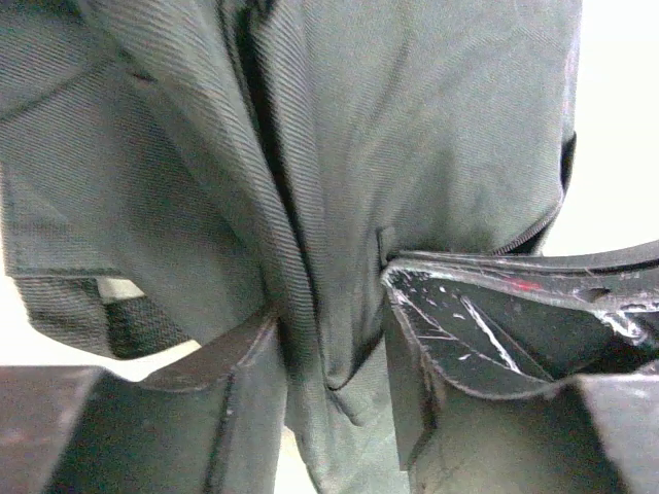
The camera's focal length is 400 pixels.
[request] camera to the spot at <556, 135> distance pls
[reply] I'd estimate 8.1 inches.
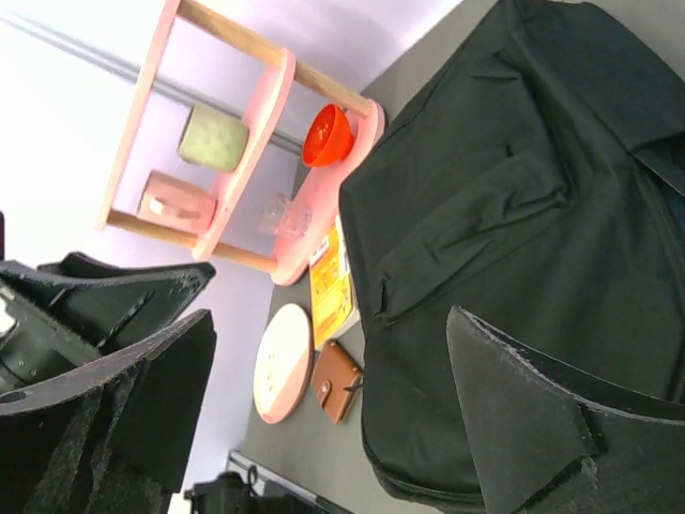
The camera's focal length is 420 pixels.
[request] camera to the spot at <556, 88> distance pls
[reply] I'd estimate 12.1 inches.
